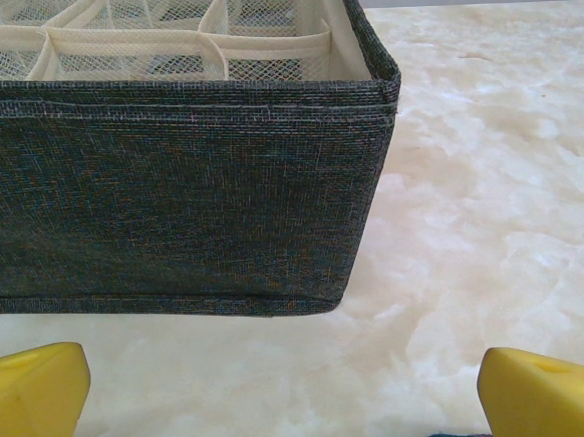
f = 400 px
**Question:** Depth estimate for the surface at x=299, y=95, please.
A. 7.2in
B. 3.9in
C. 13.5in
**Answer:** B. 3.9in

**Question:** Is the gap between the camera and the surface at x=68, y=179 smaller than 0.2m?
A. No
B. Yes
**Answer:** B. Yes

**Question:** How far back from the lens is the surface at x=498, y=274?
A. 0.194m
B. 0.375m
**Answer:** A. 0.194m

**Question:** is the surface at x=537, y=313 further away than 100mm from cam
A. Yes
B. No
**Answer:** A. Yes

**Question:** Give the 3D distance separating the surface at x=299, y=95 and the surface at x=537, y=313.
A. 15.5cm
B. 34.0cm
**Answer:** A. 15.5cm

